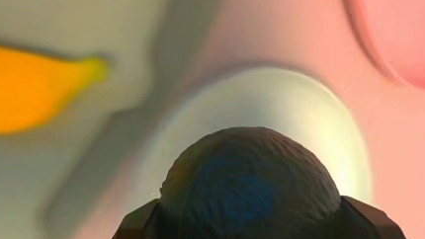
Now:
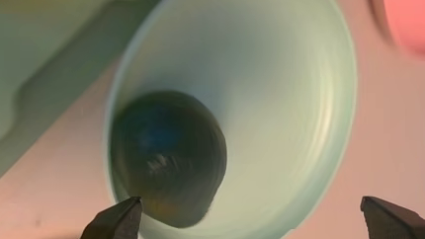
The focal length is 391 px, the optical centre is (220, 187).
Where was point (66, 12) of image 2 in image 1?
[72, 133]
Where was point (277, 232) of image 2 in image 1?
out of view
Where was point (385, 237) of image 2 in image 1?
on the gripper
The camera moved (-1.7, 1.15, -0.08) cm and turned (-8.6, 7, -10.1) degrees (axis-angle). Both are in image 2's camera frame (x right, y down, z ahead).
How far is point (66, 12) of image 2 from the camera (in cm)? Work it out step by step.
Match in image 1: (72, 133)
Lens distortion: small
Corrected for the turn = (72, 133) rotated by (8.6, -7, 10.1) degrees = (26, 34)
Shift in x = 26 - 66 = -40 px
Pixels from centre = 26 - 220 = -194 px
Depth = (focal length * move right - pixels from centre * move ahead) / shift = (391 * (-1.7) - (-194) * (-0.08)) / (-40) = (-664.7 - 15.52) / (-40) = -680.22 / (-40) = 17.0 cm
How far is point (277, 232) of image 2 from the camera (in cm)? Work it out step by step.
Match in image 1: out of view, so can't triangulate
Estimated depth ~ 30.7 cm
